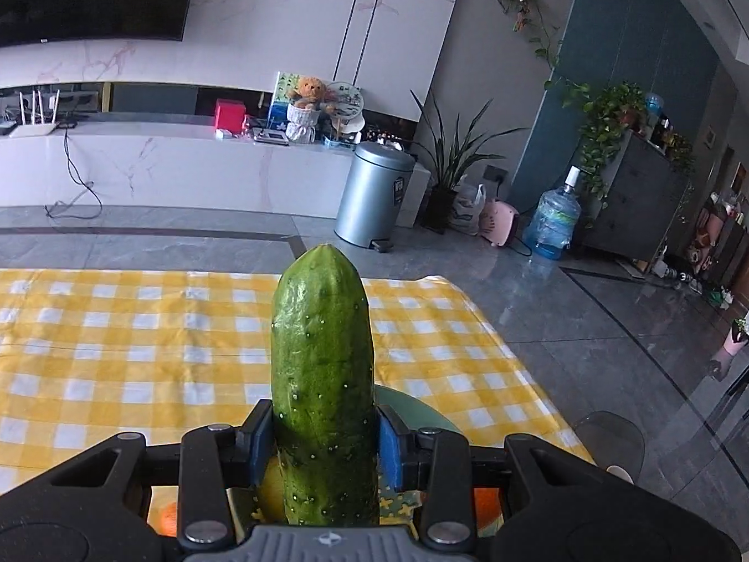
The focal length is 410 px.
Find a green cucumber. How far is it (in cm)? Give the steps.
Position in the image: (322, 339)
Opposite edges: (272, 388), (373, 383)
Size in the image = √((373 - 272)² + (388 - 383)²) = 101 px
Real size ≈ 3.2 cm
Depth = focal length × real size / size in the image = 410 × 3.2 / 101 = 13.0 cm
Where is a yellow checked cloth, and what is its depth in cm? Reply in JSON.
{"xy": [8, 372], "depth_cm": 33.2}
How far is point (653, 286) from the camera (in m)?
2.627
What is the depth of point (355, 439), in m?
0.121
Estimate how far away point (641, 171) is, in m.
2.097
